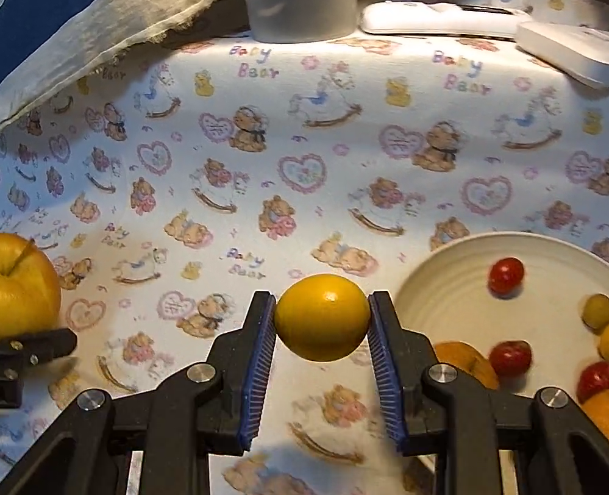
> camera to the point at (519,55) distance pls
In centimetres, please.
18.7
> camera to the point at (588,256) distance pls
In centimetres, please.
21.0
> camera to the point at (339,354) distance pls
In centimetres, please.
11.4
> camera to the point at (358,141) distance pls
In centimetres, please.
23.6
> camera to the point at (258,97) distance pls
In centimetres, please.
23.0
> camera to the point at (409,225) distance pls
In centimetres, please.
26.4
